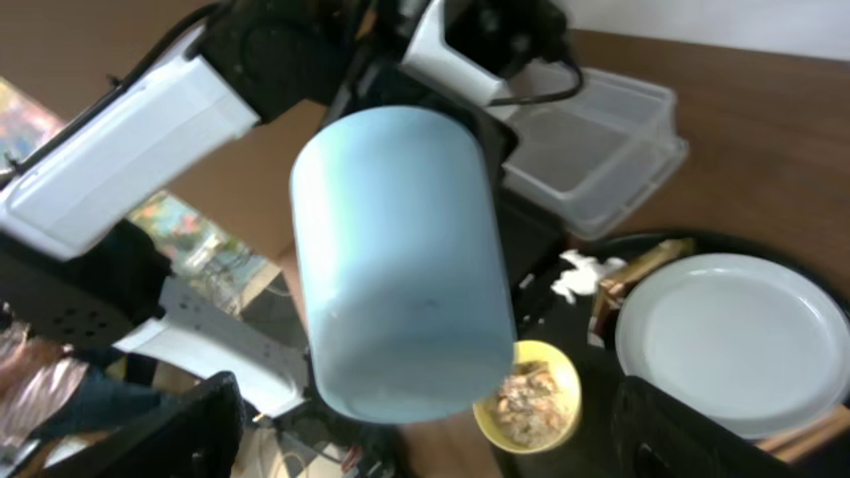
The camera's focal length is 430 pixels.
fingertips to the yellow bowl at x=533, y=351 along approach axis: 330mm
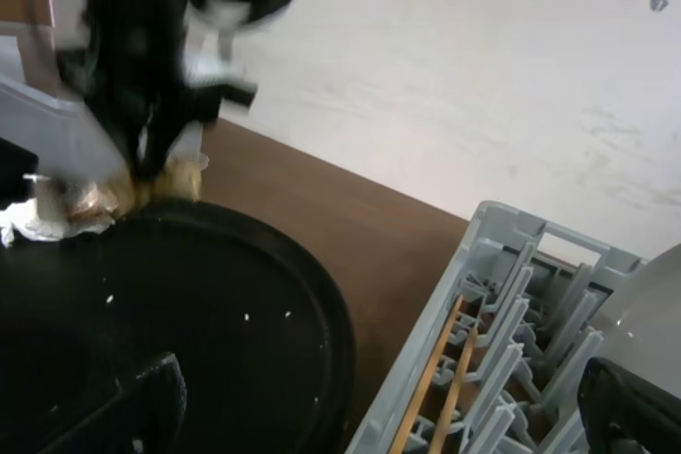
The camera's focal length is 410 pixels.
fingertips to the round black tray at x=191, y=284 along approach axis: 228mm
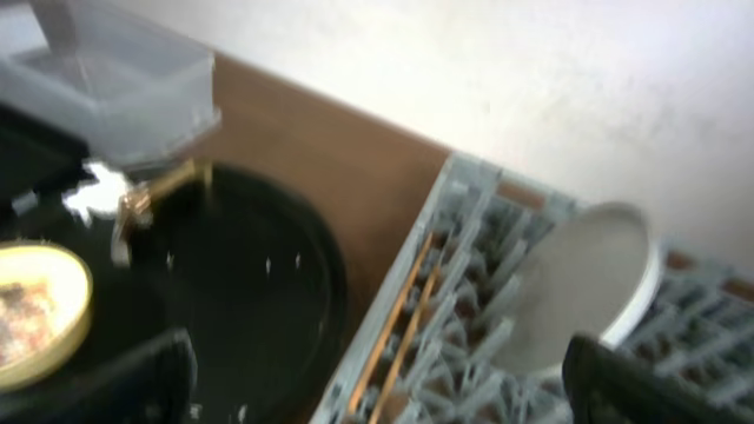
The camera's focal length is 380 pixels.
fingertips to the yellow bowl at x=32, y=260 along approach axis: 225mm
